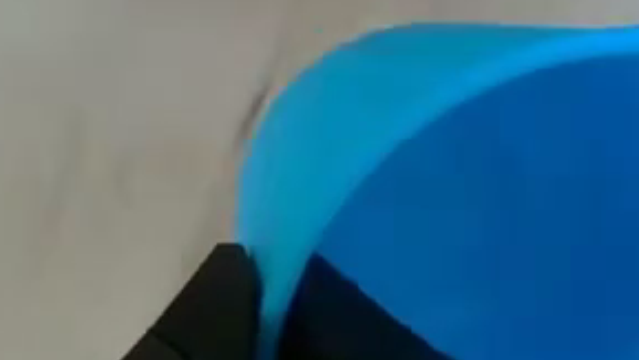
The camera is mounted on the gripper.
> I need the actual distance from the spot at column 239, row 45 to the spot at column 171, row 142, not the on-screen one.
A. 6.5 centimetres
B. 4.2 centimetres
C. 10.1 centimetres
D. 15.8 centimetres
B.
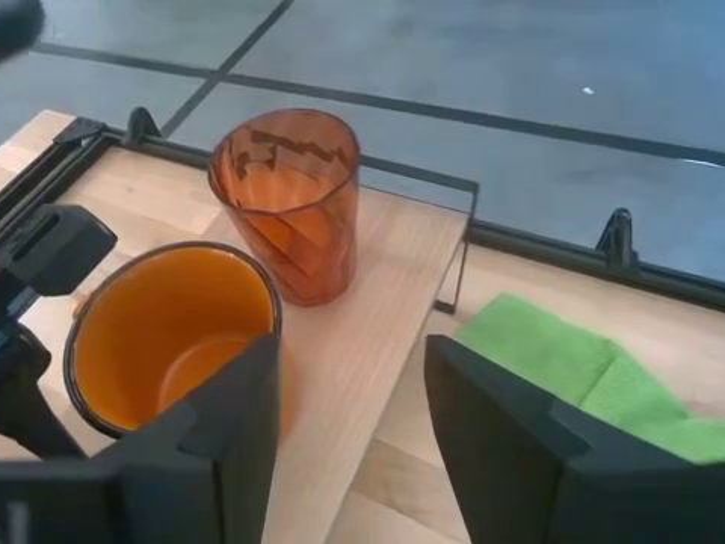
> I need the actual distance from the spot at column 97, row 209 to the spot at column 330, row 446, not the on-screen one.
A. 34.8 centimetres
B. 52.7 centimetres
B.
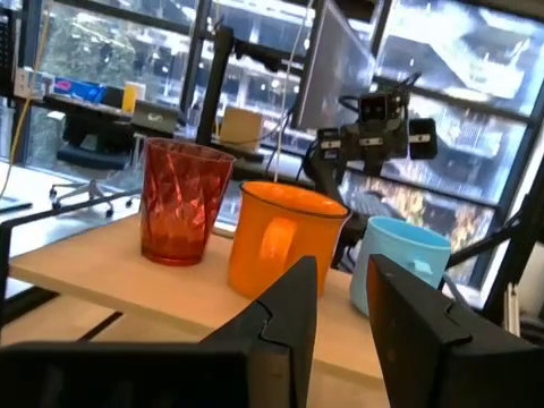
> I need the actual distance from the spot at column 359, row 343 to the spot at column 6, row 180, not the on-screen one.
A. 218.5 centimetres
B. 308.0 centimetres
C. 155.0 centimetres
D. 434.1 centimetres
B.
